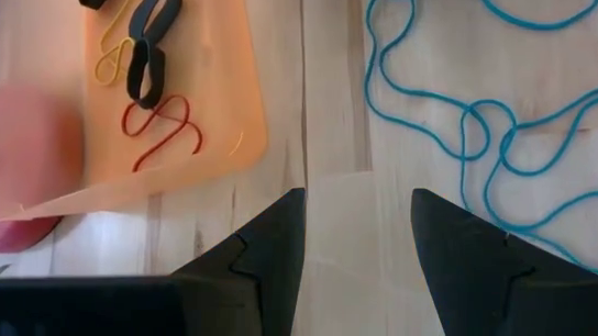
Q1. right of the claw: the translucent orange bin near 62,158?
A1. Nope

Q2. if the hand moves 36 centimeters straight ahead, does it still fall short of the translucent orange bin near 62,158
A2. Nope

